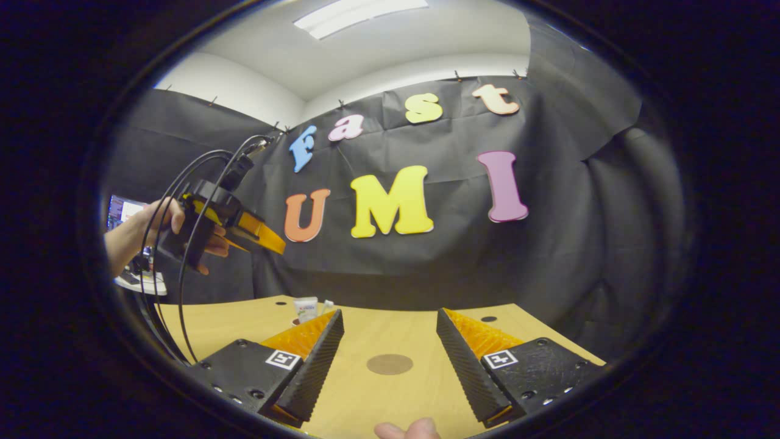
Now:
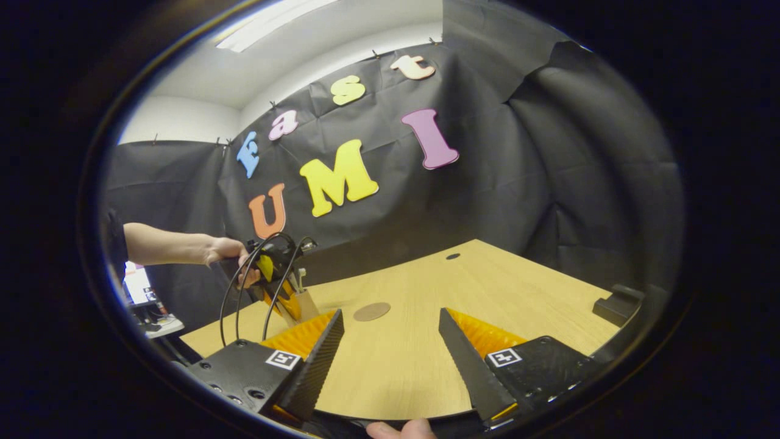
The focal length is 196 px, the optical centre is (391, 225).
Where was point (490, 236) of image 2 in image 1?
[530, 304]
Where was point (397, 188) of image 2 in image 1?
[452, 233]
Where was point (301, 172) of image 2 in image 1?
[352, 184]
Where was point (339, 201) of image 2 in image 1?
[384, 228]
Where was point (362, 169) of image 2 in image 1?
[421, 201]
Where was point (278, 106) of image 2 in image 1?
[346, 107]
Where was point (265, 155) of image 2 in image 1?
[319, 154]
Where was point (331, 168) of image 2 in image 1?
[387, 190]
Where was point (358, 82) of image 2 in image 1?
[435, 102]
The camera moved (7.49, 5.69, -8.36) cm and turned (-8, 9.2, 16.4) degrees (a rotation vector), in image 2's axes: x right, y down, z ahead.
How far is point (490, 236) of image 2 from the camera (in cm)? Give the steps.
Same point in image 1: (530, 304)
Lens distortion: too large to triangulate
Depth ≈ 70.8 cm
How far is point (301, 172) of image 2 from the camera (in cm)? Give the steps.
Same point in image 1: (352, 184)
Lens distortion: too large to triangulate
Depth ≈ 93.5 cm
